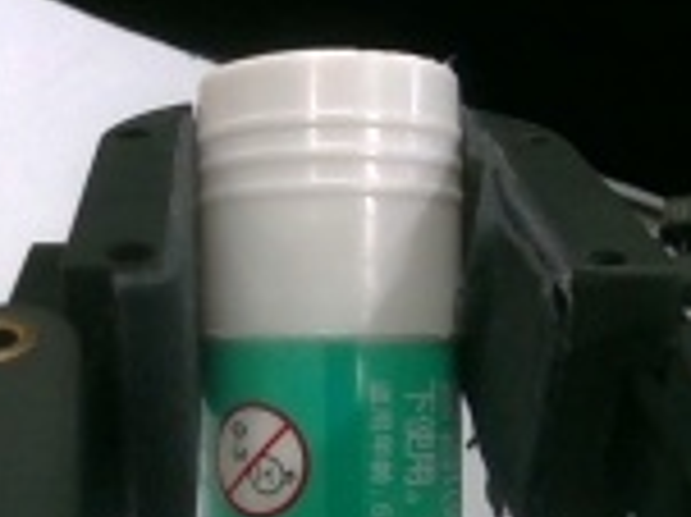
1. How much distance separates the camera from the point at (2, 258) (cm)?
It's 35.7 cm away.
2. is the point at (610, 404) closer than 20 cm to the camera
Yep
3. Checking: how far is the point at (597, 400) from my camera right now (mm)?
Depth: 79 mm.
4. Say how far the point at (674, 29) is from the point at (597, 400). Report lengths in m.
Looks like 0.968 m.
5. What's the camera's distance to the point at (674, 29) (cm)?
Its depth is about 97.5 cm.
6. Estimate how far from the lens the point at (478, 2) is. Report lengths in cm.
I'd estimate 106.0 cm.
